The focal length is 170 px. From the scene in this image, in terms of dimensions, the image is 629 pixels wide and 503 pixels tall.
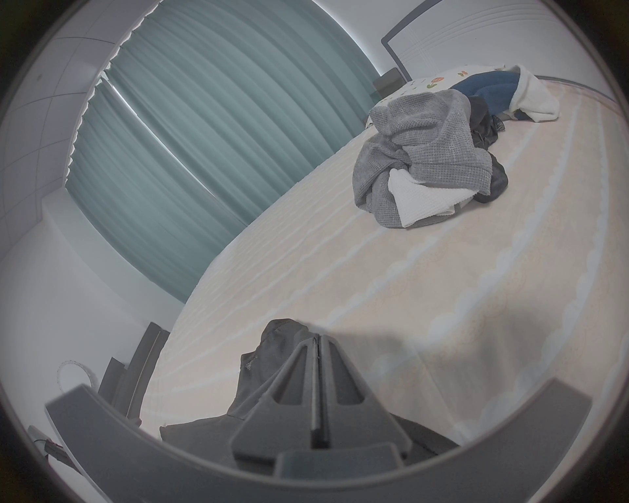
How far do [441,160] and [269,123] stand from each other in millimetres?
1371

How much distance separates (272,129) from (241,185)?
0.52 metres

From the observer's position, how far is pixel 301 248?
14.03 inches

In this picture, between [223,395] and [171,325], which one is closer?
[223,395]

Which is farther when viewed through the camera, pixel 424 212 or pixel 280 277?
pixel 280 277

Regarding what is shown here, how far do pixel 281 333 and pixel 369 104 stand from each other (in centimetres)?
162.4

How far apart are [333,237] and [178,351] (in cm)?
69.4

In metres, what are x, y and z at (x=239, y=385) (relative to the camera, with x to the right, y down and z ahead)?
(-0.099, 0.178, 0.178)

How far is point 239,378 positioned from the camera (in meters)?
0.19

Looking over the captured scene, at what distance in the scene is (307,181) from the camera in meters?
0.84

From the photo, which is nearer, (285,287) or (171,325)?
(285,287)

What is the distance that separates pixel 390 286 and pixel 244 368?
0.21m

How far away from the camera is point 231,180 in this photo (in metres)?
1.28

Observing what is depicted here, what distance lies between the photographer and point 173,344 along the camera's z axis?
1.842 ft

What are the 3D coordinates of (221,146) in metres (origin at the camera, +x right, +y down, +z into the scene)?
(-0.737, -0.838, 1.118)

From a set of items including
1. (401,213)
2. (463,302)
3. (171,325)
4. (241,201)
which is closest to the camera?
(463,302)

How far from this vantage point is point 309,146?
120.4 cm

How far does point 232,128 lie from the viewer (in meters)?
1.05

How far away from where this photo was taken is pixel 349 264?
23.0 centimetres

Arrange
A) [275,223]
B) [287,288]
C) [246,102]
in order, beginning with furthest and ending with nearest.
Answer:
[246,102], [275,223], [287,288]

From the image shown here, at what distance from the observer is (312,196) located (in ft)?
1.87

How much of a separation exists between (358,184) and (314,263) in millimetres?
157

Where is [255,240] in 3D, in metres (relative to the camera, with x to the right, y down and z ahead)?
(-0.242, -0.046, 0.684)
